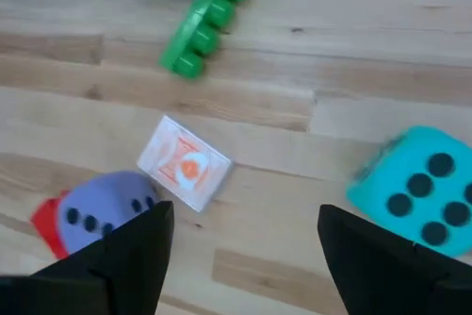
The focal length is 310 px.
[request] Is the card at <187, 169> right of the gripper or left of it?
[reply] left
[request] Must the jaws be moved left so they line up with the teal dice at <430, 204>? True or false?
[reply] false
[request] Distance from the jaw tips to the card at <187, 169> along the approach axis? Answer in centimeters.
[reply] 20.7 centimeters
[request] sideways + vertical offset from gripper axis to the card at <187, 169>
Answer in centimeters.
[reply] left 4.4 centimeters; down 6.6 centimeters
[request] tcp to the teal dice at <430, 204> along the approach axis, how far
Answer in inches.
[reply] 3.5 inches
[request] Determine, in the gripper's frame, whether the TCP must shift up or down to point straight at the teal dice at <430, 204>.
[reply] down
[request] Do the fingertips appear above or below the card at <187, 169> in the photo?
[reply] below
